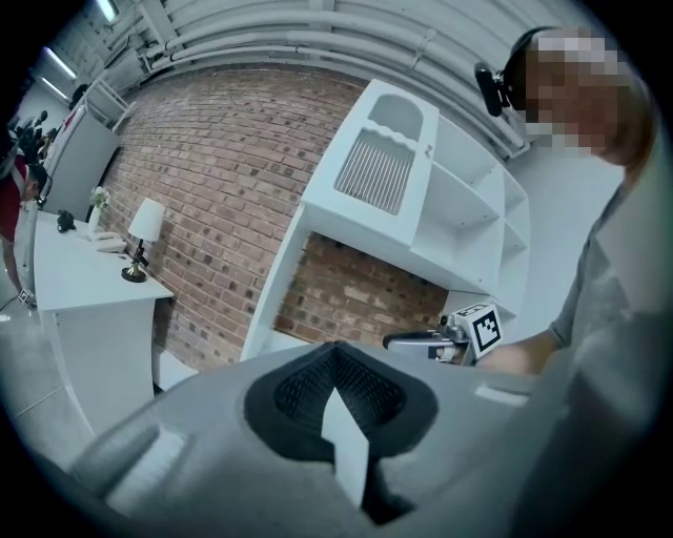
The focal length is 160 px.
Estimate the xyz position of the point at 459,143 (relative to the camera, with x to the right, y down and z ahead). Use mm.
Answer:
(565, -570, 509)

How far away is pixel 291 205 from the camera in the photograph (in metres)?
0.677

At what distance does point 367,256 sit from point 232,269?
0.611 m

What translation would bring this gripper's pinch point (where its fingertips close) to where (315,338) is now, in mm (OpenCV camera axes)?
(-99, 271, 563)

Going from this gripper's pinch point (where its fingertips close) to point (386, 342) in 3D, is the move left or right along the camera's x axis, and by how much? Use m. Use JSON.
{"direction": "right", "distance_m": 0.073}

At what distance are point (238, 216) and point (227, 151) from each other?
1.350 ft

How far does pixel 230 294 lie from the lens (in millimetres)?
638

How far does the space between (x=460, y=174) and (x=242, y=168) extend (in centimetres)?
114.8

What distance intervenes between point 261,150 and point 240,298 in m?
0.745

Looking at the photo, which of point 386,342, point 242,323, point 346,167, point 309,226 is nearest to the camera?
point 386,342

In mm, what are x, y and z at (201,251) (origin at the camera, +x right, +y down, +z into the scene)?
(-645, -73, 625)

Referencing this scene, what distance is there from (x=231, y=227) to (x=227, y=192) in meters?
0.185

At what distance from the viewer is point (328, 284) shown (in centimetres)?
68.4

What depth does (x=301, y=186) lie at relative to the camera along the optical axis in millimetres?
683

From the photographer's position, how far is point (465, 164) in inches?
23.32

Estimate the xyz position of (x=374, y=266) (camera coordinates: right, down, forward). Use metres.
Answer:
(0.175, -0.002, 0.707)

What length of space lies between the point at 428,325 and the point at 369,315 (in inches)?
13.36

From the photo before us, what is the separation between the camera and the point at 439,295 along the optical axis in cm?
74.2

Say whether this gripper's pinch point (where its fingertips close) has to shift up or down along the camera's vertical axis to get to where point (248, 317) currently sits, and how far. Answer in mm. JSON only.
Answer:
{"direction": "down", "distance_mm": 177}

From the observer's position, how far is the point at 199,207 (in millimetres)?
626

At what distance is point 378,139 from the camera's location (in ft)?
1.295

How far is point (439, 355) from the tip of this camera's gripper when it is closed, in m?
0.184

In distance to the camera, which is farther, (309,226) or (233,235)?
(233,235)

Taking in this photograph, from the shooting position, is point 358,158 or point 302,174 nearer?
point 358,158

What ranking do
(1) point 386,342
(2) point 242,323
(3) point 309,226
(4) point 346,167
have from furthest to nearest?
(2) point 242,323 > (3) point 309,226 > (4) point 346,167 > (1) point 386,342

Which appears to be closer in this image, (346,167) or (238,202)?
(346,167)

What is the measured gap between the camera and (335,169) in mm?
370
